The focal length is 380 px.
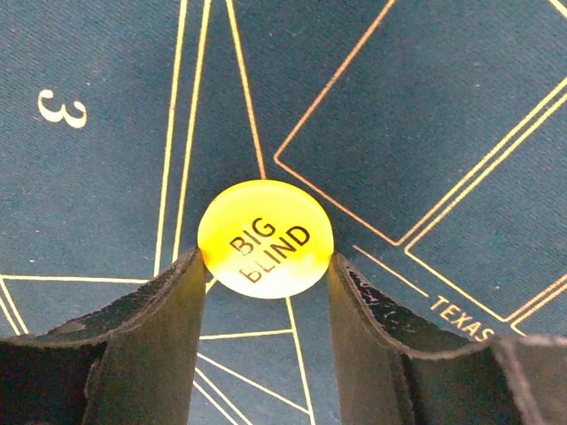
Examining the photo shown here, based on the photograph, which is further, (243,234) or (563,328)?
(563,328)

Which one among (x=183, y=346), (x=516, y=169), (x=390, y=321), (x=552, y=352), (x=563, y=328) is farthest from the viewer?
(x=563, y=328)

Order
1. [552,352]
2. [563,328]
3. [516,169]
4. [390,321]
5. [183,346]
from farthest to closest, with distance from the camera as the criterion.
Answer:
[563,328]
[516,169]
[183,346]
[390,321]
[552,352]

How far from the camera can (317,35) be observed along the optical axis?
11.8cm

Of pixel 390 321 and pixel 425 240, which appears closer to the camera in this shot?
pixel 390 321

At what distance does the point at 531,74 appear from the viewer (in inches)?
4.67

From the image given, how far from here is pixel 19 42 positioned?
0.124 m

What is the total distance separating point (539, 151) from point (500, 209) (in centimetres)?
2.4

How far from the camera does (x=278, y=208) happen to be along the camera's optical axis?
5.43 inches

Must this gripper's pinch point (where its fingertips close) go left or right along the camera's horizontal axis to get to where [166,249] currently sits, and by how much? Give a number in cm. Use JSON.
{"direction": "left", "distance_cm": 4.3}

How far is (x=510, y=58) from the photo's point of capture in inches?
4.62

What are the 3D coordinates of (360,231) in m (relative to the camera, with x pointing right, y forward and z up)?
(0.030, 0.148, -0.007)

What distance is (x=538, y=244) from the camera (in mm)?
146

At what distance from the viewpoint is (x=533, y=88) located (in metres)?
0.120

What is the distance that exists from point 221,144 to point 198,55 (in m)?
0.030

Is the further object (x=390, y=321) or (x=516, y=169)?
(x=516, y=169)

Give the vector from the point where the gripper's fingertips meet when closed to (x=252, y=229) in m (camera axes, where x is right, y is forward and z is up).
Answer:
(-0.006, -0.008, 0.012)

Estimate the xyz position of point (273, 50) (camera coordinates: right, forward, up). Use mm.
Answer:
(-3, 120, 51)

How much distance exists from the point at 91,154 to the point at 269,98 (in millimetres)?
69

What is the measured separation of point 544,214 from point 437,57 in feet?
0.237

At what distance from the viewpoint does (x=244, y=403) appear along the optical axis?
19.7 centimetres

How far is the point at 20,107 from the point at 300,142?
0.326 feet

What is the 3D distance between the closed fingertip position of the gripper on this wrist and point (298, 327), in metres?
0.042

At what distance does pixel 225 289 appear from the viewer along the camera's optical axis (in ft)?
0.539

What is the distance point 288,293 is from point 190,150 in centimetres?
6.7

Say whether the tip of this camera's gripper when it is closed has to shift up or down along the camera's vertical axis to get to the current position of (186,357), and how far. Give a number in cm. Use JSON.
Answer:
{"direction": "down", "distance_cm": 2.4}

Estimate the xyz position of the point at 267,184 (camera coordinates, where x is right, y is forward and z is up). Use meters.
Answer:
(-0.006, 0.137, 0.010)
